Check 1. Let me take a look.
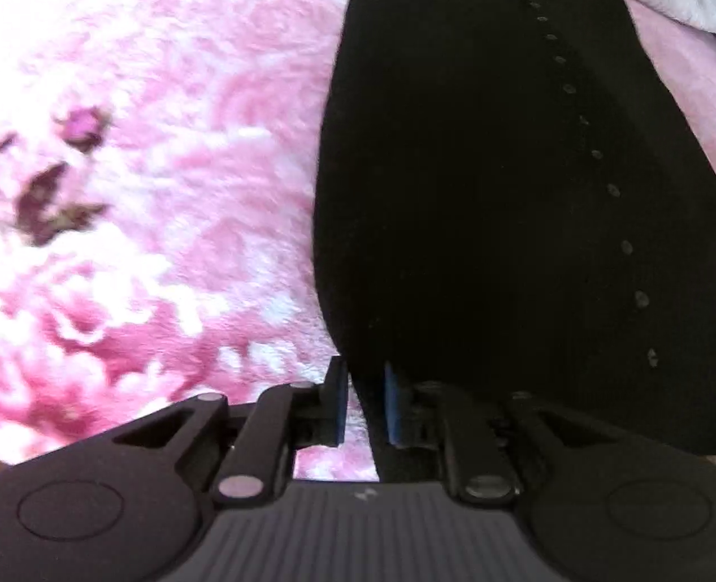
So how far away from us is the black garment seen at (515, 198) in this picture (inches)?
9.2

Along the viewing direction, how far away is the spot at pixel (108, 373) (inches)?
6.5

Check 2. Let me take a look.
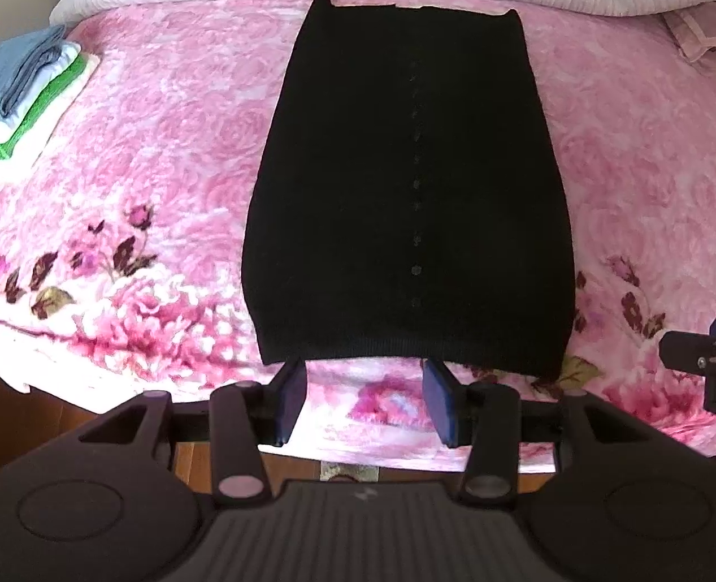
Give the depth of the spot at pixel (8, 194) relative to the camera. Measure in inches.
21.1

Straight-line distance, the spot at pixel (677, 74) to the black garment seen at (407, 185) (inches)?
28.5

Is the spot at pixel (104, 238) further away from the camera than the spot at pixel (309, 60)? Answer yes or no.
no

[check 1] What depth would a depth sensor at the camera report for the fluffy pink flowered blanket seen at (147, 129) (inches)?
8.9

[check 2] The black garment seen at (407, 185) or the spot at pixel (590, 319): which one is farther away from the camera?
black garment seen at (407, 185)

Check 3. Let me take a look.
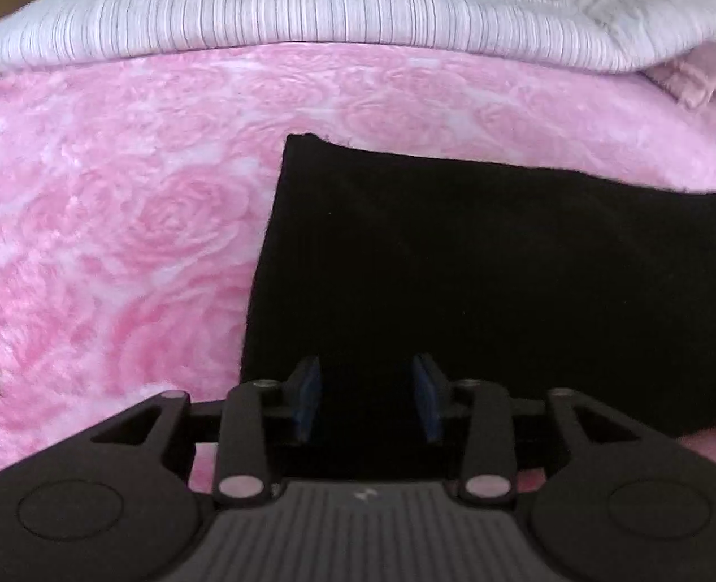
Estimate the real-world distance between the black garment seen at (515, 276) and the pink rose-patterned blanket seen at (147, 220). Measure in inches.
9.5

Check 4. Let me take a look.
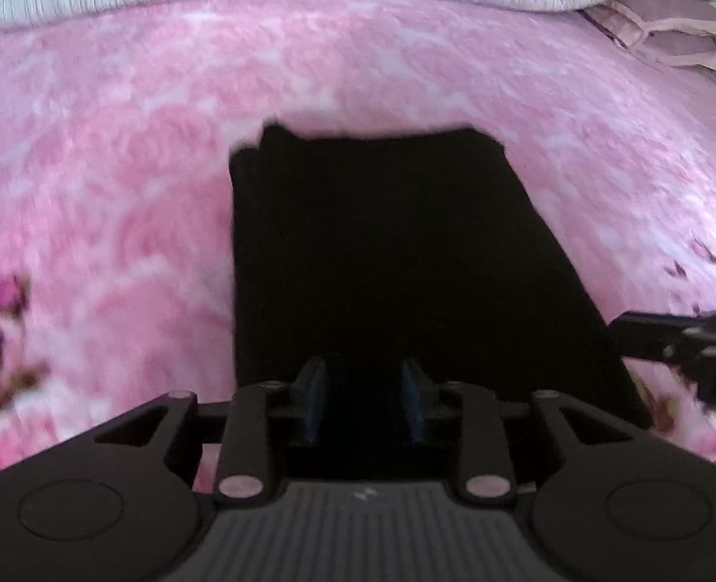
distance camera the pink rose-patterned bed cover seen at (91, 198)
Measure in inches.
11.4

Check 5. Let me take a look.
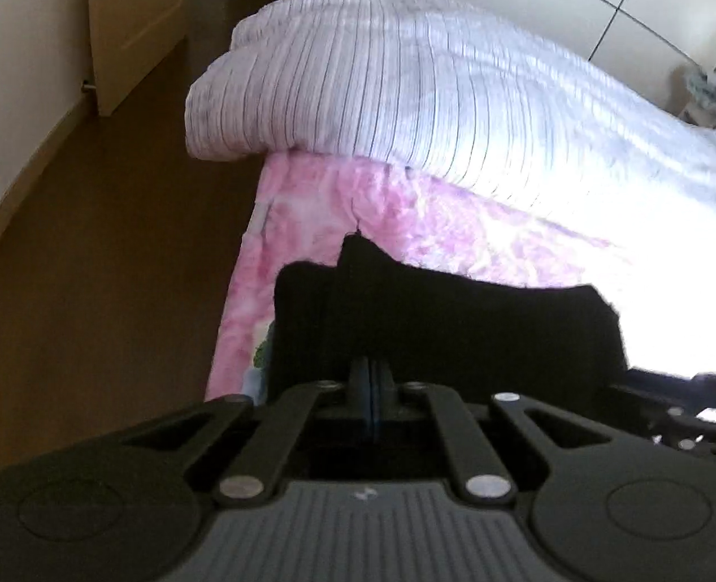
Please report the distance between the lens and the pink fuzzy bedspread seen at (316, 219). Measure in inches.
16.6

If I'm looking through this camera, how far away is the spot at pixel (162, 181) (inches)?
44.6

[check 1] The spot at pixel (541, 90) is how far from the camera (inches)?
11.5

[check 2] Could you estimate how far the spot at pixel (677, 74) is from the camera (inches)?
24.4

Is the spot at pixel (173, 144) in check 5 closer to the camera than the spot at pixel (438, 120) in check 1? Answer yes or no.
no

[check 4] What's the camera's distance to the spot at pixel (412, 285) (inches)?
8.1

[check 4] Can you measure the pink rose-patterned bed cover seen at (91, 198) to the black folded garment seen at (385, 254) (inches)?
9.9

